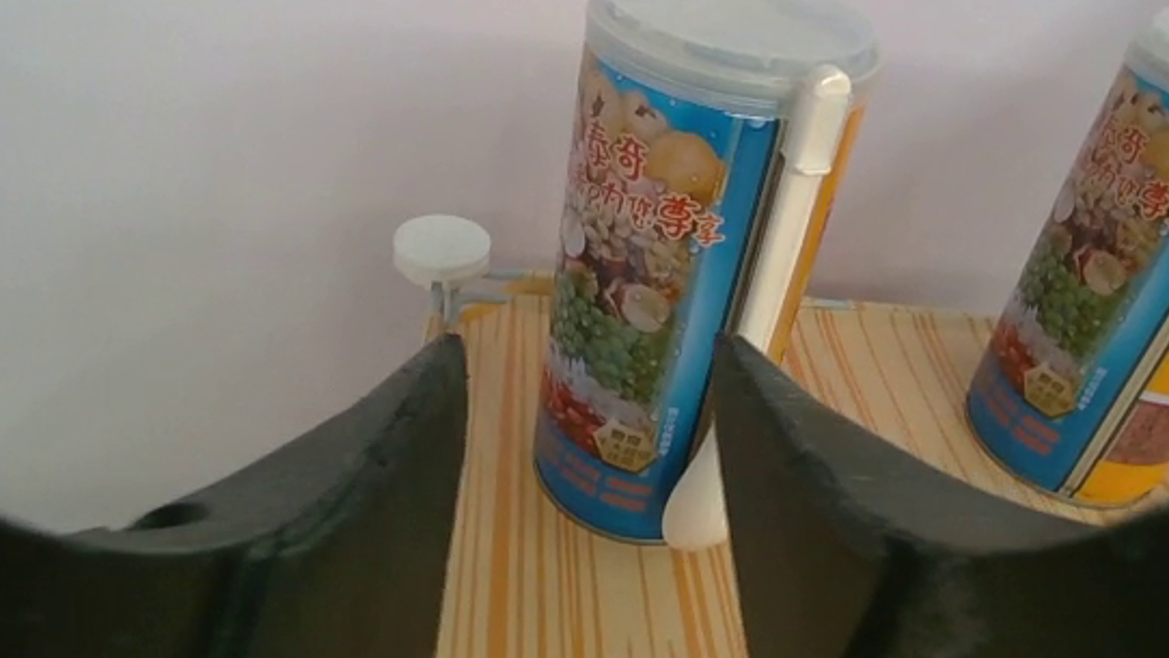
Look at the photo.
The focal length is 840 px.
Question: Moving the can located at <695, 57> toward the white round knob located at <436, 251>: is that a move to the left or to the right in this view?
Answer: left

Question: With the gripper camera view in mind, would the white round knob located at <436, 251> be narrower than 20 millimetres?
Answer: no

Question: The can located at <695, 57> doesn't move. Which direction in the frame, up or down, does the white round knob located at <436, 251> have to travel to reach it?
Answer: up

